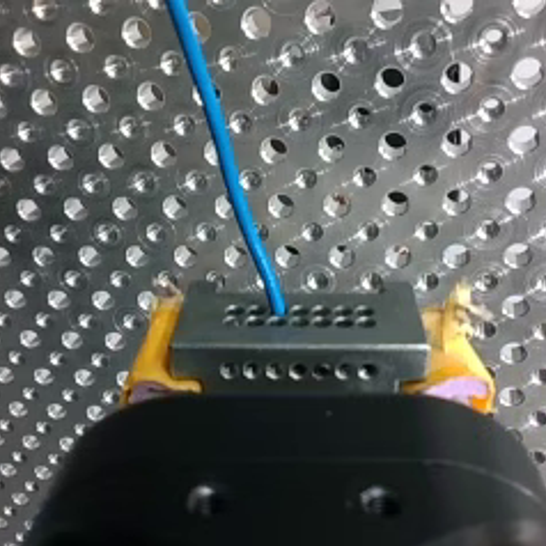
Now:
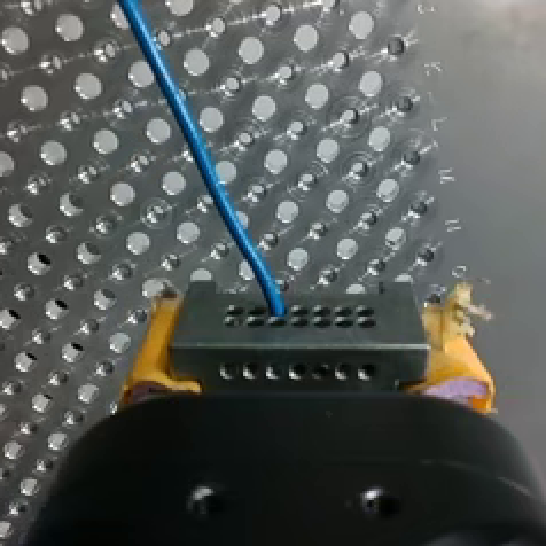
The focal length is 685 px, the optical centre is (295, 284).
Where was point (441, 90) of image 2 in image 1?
out of view
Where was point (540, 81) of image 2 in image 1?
out of view
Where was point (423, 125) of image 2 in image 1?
out of view
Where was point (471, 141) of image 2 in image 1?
out of view
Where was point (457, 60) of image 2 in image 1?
out of view
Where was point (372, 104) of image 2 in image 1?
out of view
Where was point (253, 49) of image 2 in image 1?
out of view
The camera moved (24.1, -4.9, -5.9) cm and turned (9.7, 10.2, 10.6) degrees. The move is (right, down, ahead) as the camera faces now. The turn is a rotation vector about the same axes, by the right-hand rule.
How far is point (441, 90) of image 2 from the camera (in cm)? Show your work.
In image 1: out of view, so can't triangulate
Estimated depth: about 25.4 cm
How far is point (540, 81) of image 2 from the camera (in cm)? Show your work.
In image 1: out of view, so can't triangulate
Estimated depth: about 25.4 cm
